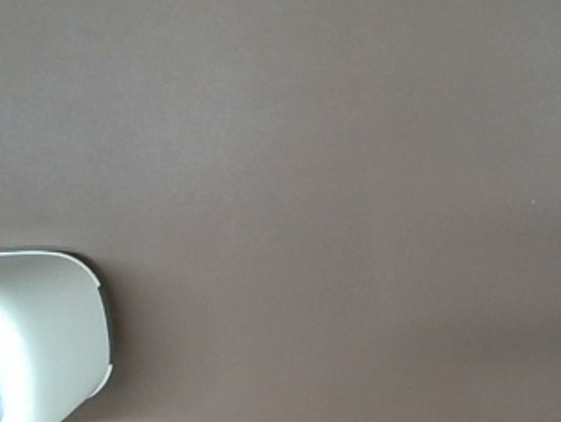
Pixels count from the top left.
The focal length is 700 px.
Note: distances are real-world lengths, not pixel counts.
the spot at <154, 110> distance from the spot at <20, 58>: 4.6 inches
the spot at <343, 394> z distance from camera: 24.1 inches
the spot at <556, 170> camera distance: 23.0 inches
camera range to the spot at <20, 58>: 24.3 inches
